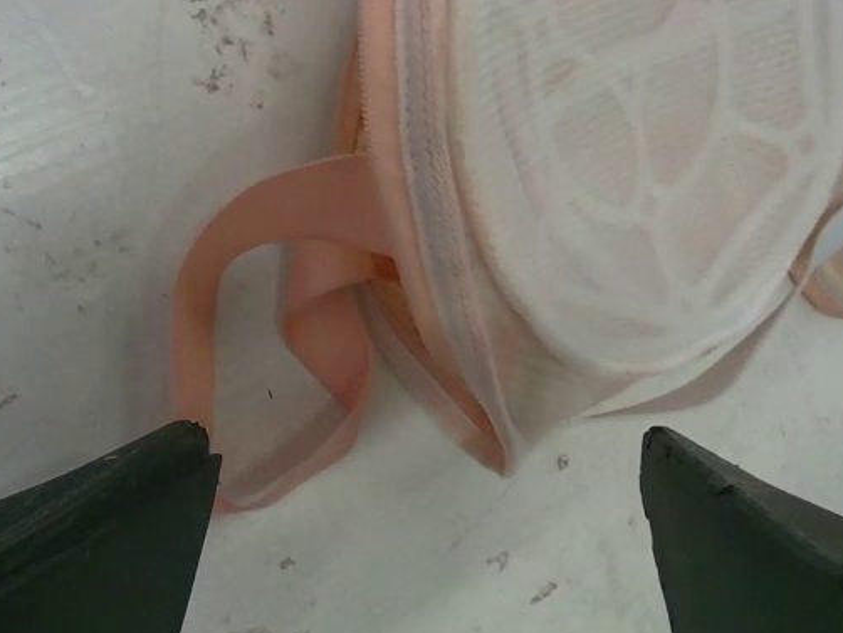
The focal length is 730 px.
### Horizontally speaking, does the bag located at (647,138) need to move left or right to be in the middle of the image?
Left

### From the camera's viewpoint, is the pink strap located at (311,209) to the left of the gripper? True or false?
True

